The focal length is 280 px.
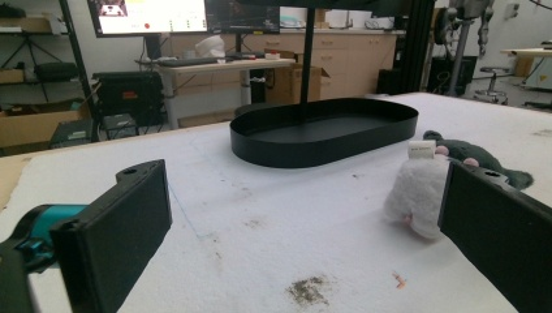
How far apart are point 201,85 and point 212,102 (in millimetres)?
529

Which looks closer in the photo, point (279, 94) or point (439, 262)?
point (439, 262)

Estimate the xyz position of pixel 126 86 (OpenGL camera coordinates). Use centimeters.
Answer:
(-126.9, 59.4, -239.0)

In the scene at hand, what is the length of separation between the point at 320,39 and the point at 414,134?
8.704 ft

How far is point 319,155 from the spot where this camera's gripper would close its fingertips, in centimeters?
20.4

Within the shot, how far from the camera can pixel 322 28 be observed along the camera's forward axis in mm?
3055

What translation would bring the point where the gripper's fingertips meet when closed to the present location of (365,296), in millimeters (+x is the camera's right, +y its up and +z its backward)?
(40, -71, -44)

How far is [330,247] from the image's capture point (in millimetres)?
196

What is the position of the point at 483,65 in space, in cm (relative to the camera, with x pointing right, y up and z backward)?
(283.4, 123.9, -382.7)

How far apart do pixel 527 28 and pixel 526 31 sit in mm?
45

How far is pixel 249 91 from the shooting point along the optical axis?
2040mm

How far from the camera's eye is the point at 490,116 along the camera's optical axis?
0.506m

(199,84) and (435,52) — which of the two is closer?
(199,84)

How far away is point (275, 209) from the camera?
9.38 inches

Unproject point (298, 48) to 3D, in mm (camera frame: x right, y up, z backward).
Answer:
(206, 982, -2577)

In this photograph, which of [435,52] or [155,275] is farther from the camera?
[435,52]

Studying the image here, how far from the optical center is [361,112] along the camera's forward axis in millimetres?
513

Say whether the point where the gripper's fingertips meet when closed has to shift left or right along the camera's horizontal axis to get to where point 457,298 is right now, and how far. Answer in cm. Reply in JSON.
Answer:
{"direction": "right", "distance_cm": 9.2}

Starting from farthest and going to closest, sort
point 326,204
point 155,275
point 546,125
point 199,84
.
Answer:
point 199,84 → point 546,125 → point 326,204 → point 155,275

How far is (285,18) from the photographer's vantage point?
265.0 centimetres

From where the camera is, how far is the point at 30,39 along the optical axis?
2.319 metres

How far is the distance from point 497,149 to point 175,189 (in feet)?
1.300

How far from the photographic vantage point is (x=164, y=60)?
1.546m

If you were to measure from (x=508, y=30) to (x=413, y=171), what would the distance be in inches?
190.25

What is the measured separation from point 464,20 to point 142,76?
3061 millimetres

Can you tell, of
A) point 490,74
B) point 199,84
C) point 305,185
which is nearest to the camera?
point 305,185

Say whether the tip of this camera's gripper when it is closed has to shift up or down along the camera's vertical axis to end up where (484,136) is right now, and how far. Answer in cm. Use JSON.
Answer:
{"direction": "up", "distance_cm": 3.7}
